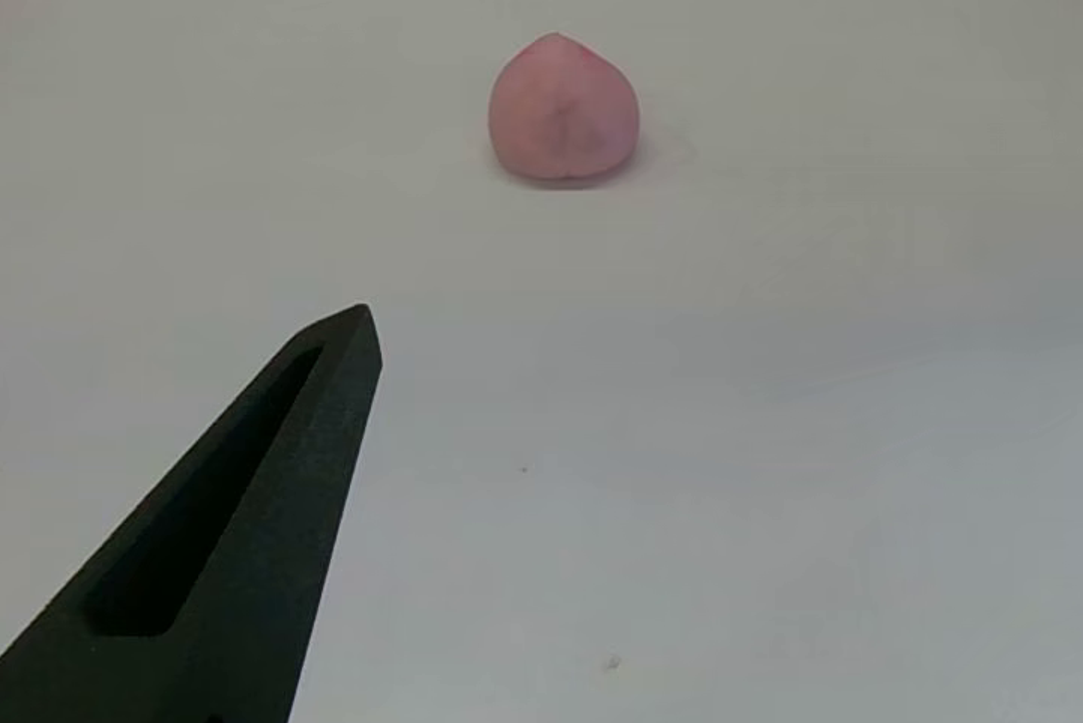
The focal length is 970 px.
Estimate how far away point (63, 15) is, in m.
0.536
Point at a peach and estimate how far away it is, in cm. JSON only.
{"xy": [562, 108], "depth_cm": 39.6}
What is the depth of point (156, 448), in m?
0.317
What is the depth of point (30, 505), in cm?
30.1
